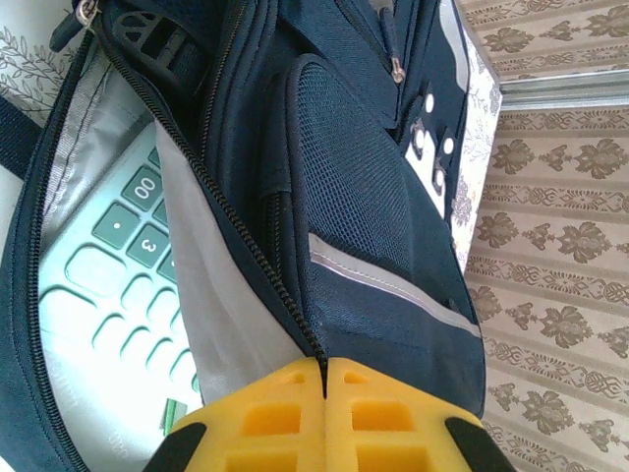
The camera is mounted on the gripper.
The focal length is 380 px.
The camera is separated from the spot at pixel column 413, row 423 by 0.06 metres.
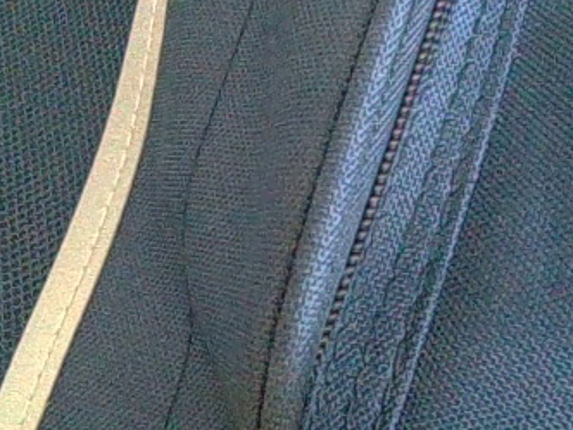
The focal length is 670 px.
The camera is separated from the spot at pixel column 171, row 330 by 0.11 metres.
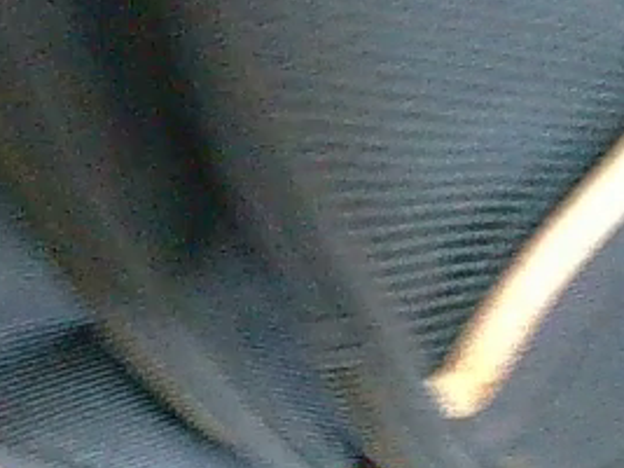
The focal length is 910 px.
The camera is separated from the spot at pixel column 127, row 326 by 0.12 metres.
